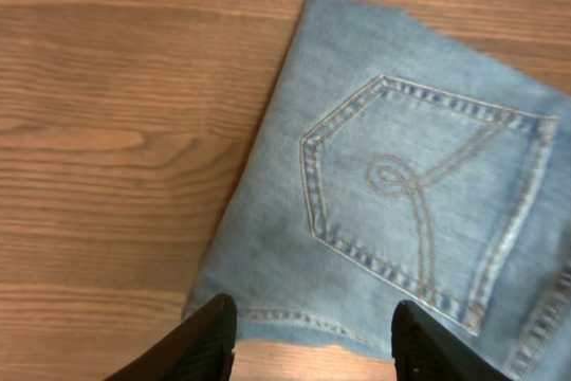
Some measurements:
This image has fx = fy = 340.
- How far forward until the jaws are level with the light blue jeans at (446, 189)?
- 169 millimeters
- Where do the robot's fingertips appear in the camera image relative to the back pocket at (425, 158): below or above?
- Below
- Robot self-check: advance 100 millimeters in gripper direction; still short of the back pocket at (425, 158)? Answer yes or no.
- Yes
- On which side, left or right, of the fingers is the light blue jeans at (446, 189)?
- Right
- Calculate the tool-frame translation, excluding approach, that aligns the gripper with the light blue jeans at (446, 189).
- Right: 101 millimeters / down: 44 millimeters
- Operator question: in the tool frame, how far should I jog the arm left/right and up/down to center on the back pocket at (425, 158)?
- Right: 83 millimeters / down: 21 millimeters
